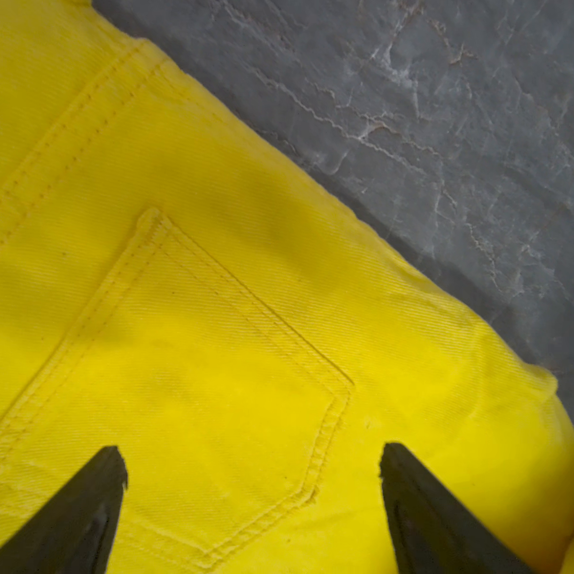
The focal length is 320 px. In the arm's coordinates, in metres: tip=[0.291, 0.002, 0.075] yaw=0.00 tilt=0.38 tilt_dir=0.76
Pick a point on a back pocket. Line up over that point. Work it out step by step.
Back pocket: pixel (179, 379)
Where the gripper would land: (211, 384)
Offset right in the picture ≈ -0.013 m
Offset up in the picture ≈ 0.003 m
Picture right, in the arm's axes = (cos(yaw), sin(yaw)) = (cos(0.00), sin(0.00)) = (1.000, 0.000)
Picture up, in the arm's axes = (-sin(yaw), cos(yaw)) = (0.000, 1.000)
Move = offset right · picture right + offset up · picture up = -0.013 · (1.000, 0.000) + 0.003 · (0.000, 1.000) = (-0.013, 0.003) m
Goal = tip + move = (0.291, 0.002) + (-0.013, 0.003) = (0.278, 0.005) m
Length of the move = √((-0.013)² + 0.003²) = 0.013 m
Lined up before moving (within 0.02 m)? 0.013 < 0.02, so yes
